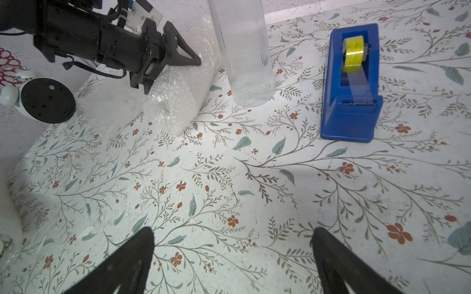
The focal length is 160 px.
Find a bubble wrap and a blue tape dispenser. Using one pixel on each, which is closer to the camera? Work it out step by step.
Bubble wrap: pixel (180, 88), depth ≈ 28.4 cm
Blue tape dispenser: pixel (352, 104), depth ≈ 18.6 cm
Depths: 18.6 < 28.4
Closer to the camera: blue tape dispenser
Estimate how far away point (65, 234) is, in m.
0.30
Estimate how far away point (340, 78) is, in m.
0.22
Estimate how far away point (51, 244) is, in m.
0.29
